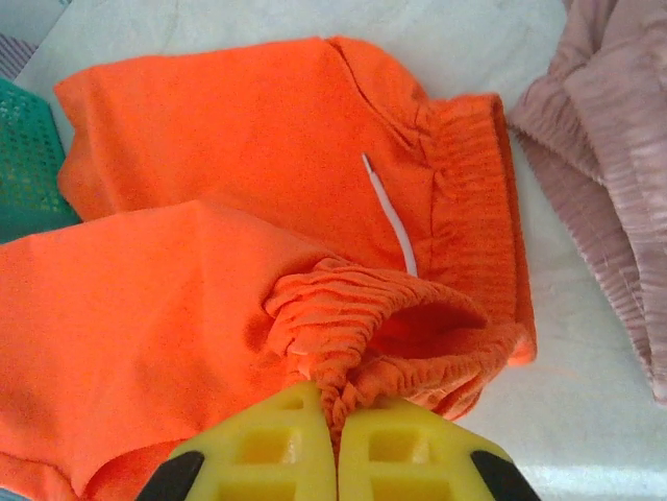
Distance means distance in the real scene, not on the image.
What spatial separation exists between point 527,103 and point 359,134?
98 millimetres

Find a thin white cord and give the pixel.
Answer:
[391,214]

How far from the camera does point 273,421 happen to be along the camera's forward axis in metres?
0.07

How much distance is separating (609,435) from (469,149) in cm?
16.4

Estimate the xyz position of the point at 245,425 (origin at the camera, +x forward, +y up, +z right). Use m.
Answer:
(0.071, -0.030, -0.015)

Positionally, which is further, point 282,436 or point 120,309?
point 120,309

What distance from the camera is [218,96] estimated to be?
0.33 meters

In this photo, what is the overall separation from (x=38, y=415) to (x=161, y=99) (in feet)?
0.90

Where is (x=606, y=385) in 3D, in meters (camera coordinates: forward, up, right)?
(0.209, -0.069, 0.143)

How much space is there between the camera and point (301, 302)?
0.10m

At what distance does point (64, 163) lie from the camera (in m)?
0.47

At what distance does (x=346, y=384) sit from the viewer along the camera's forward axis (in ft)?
0.26

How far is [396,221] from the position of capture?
9.43 inches

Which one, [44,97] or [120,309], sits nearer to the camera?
[120,309]

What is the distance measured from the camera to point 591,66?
163mm

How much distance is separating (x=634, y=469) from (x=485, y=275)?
0.12 m

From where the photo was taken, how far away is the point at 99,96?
0.41m
